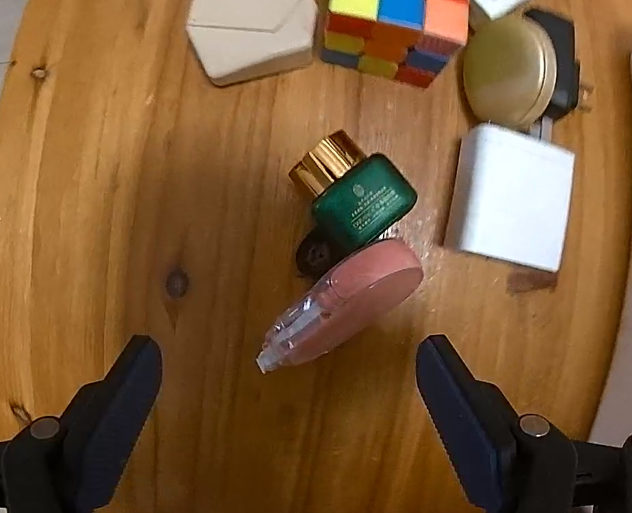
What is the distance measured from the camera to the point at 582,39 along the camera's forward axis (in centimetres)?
19.0

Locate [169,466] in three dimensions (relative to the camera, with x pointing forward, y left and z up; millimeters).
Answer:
(200, 78, -117)

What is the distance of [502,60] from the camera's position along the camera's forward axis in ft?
0.511

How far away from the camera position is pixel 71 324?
194 millimetres

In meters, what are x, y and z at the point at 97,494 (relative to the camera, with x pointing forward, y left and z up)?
(0.066, 0.042, -0.048)

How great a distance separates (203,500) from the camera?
0.202 metres

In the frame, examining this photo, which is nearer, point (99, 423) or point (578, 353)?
point (99, 423)

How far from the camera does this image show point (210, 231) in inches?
7.60

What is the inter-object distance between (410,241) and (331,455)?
0.381 ft

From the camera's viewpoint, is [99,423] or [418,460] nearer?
[99,423]

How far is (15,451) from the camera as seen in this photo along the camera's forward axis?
6.0 cm

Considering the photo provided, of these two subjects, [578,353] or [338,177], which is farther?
[578,353]

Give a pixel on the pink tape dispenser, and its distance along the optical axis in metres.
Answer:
(345,309), 0.155 metres

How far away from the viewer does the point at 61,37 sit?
184 mm

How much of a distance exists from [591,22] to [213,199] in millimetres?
251

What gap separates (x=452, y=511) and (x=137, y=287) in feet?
0.715

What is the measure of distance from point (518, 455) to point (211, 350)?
156mm

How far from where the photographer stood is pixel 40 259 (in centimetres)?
19.1
